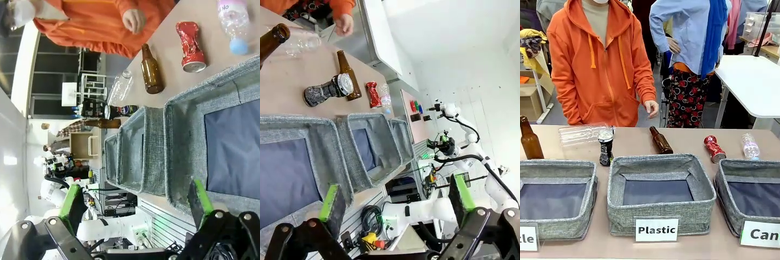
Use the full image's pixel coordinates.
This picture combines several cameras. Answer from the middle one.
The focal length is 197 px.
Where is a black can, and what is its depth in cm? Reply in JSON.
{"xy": [326, 91], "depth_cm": 47.6}
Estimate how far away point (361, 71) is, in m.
0.90
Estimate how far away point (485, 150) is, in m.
3.28
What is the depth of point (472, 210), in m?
0.09
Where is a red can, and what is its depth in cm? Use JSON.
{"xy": [372, 93], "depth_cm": 88.6}
